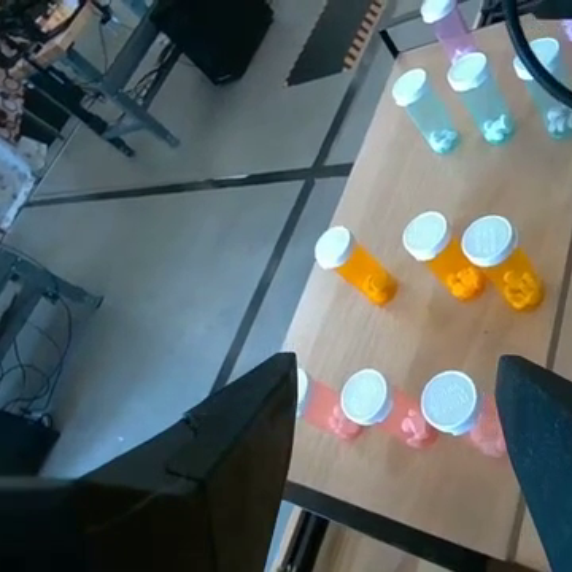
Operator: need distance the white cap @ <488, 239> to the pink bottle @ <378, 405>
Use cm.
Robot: 9.8 centimetres
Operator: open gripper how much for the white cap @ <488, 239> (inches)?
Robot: 1.0 inches
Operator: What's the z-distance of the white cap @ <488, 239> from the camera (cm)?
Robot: 25.5 centimetres
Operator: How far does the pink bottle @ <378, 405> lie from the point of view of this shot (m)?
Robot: 0.246 metres
